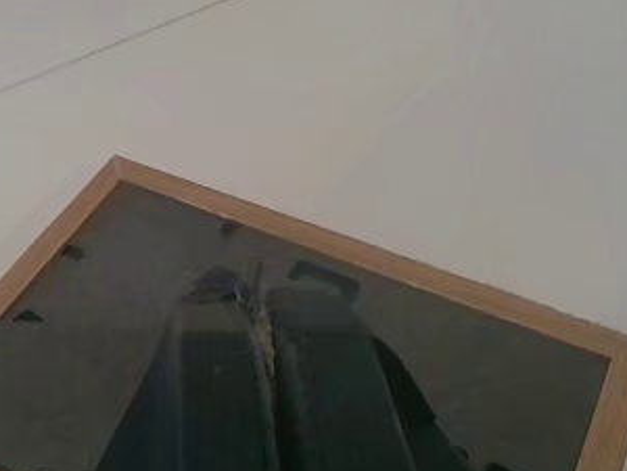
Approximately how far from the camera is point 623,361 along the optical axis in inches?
7.85

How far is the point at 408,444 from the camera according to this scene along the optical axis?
0.232 feet

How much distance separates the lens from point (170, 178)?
0.816 ft

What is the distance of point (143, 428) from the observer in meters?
0.07

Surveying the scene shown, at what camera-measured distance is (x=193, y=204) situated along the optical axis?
0.791 feet

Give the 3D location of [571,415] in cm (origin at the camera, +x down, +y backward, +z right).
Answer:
(3.9, -18.9, 5.5)

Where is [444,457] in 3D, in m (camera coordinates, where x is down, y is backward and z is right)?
(0.019, -0.071, 0.011)

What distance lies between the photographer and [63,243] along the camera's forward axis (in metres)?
0.23

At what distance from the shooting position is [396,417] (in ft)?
0.23

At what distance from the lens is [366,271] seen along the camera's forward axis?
217 mm

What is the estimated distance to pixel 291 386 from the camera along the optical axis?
0.232 feet

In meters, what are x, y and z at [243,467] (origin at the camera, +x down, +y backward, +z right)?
(0.017, -0.062, -0.005)
